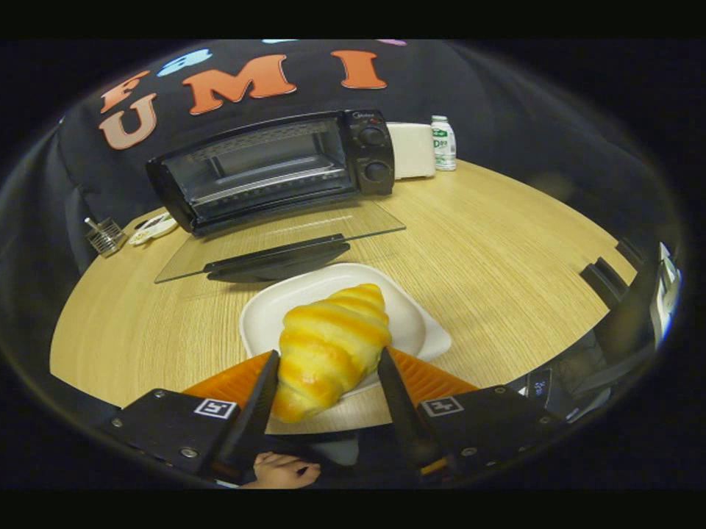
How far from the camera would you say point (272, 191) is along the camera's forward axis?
0.346 meters

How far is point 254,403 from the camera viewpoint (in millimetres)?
75

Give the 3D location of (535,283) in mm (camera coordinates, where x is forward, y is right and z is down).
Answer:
(200, 193, 20)

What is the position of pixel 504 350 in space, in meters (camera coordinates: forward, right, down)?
(0.151, 0.122, 0.075)

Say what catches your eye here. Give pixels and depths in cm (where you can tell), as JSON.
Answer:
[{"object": "white box", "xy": [412, 149], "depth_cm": 40.1}, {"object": "croissant", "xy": [330, 345]}, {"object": "toaster oven", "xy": [276, 169], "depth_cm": 42.8}, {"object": "round dish", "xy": [154, 228], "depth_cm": 45.2}, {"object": "small wire holder", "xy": [106, 236]}, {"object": "tabletop", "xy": [501, 250], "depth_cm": 24.7}]

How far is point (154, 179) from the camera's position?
248 millimetres

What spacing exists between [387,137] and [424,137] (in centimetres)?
14.3

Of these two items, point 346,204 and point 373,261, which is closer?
point 373,261

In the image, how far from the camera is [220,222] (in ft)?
1.137

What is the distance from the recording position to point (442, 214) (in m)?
0.326

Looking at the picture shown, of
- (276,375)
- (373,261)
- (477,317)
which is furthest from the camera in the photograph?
(373,261)

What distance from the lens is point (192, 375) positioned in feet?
0.520

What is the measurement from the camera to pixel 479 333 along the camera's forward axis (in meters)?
0.169

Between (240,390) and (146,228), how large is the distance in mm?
668

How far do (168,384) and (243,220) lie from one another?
0.978 feet

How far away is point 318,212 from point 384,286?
0.681 ft

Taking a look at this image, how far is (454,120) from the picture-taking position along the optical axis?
0.756 metres

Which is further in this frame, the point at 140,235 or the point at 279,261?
the point at 140,235
